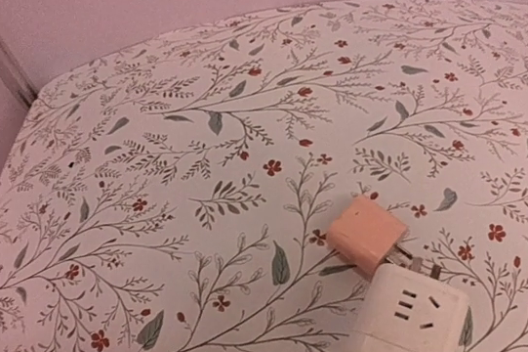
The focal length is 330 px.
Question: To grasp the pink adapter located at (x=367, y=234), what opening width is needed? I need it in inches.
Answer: I'd put it at 1.7 inches.

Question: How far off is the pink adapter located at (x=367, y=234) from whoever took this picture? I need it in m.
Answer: Maybe 0.219 metres.

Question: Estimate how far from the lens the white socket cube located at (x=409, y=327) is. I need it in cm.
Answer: 15.7 centimetres or so.

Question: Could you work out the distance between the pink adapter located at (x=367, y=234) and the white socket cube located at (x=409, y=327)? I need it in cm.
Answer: My estimate is 7.7 centimetres.

